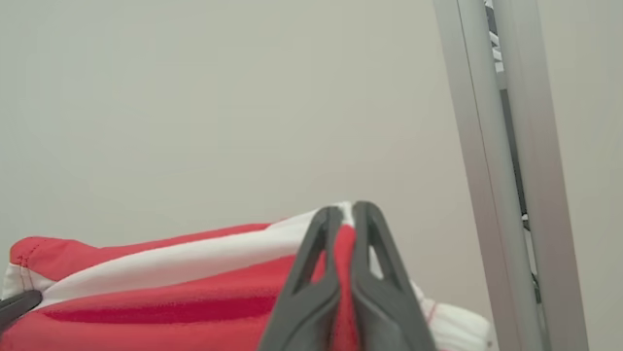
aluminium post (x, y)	(487, 129)
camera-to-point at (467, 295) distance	40.7 centimetres
